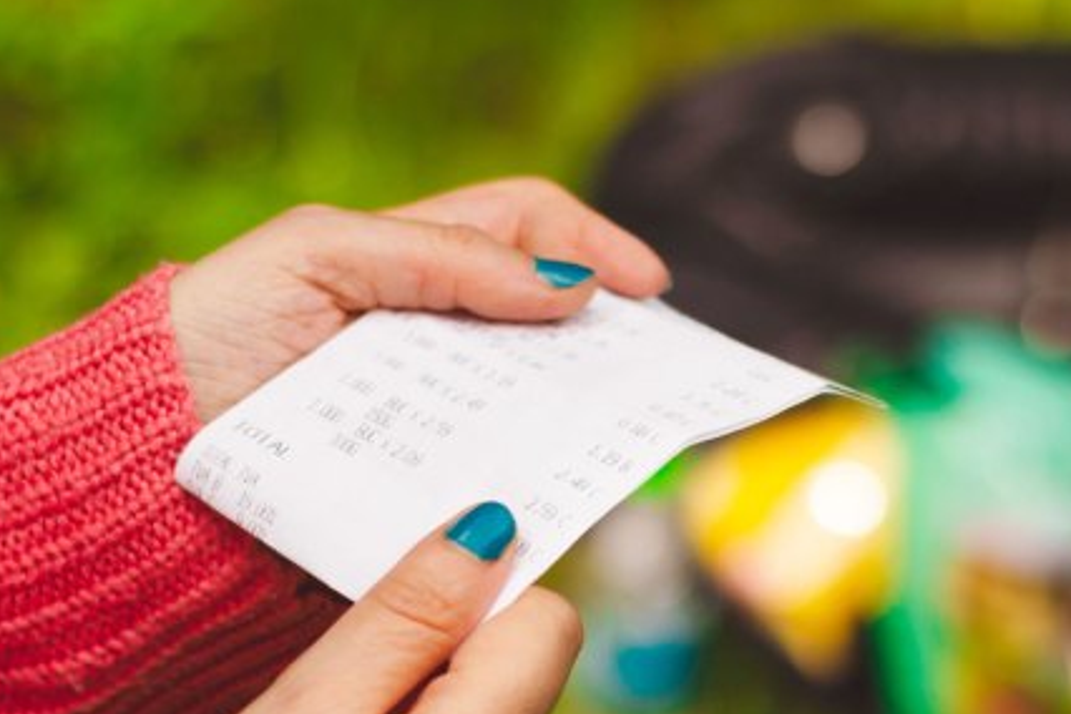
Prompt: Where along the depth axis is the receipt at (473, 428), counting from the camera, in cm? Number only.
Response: 54.8

